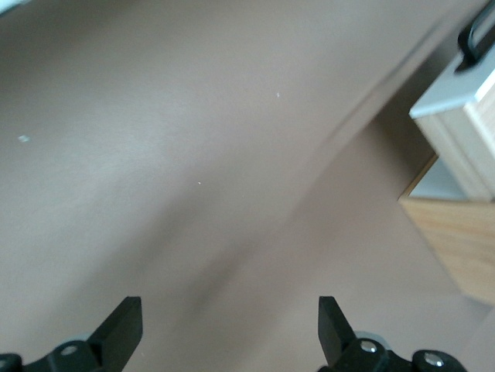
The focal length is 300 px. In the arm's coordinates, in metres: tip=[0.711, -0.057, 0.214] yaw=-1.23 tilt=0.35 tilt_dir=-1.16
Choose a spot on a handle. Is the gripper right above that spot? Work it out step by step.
Handle: pixel (473, 52)
Going straight down, the gripper lands at: (181, 229)
Error right in the picture: about 0.309 m
Error up in the picture: about 0.198 m
Picture right, in the arm's axes = (cos(yaw), sin(yaw)) = (cos(-1.23), sin(-1.23)) = (0.334, -0.942)
Picture up, in the arm's axes = (-sin(yaw), cos(yaw)) = (0.942, 0.334)
Move = error right * picture right + error up * picture up = 0.309 * (0.334, -0.942) + 0.198 * (0.942, 0.334) = (0.290, -0.225) m
Goal = tip + move = (0.711, -0.057) + (0.290, -0.225) = (1.001, -0.282) m
Distance to move = sqrt(0.290^2 + (-0.225)^2) = 0.367 m
Lined up (within 0.02 m)? 0.367 >= 0.02, so no
